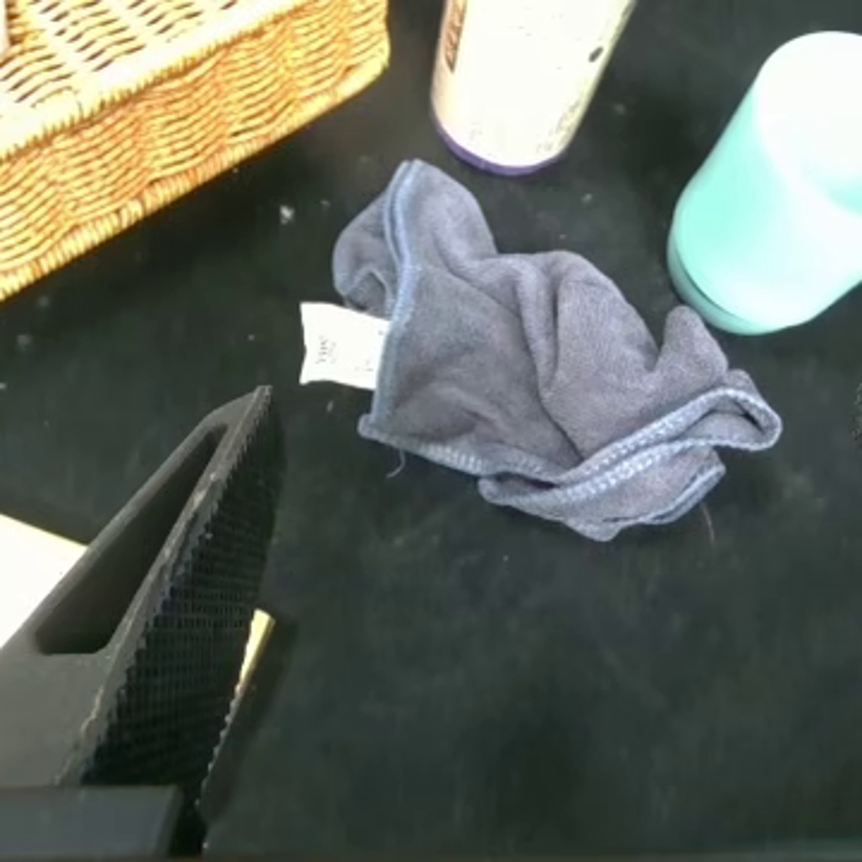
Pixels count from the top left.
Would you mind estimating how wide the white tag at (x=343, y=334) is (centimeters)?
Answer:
2.3 cm
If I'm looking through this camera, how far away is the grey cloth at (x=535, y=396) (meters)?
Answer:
0.254 m
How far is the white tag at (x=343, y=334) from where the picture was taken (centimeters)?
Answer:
24.1 cm
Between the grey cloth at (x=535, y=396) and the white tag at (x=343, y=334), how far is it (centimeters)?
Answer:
6.4 cm
